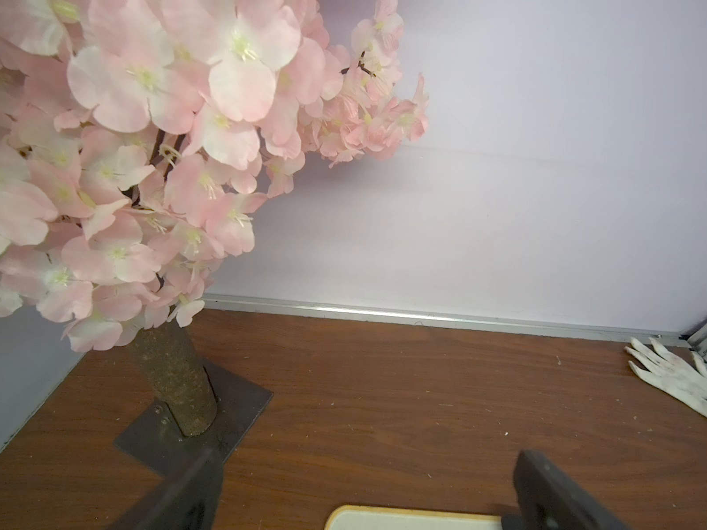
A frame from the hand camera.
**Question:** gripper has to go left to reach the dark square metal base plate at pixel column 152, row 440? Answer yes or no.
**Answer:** yes

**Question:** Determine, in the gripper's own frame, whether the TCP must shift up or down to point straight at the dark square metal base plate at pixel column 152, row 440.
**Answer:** down

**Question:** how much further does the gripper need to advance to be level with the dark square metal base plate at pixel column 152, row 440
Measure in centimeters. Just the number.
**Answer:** 18.4

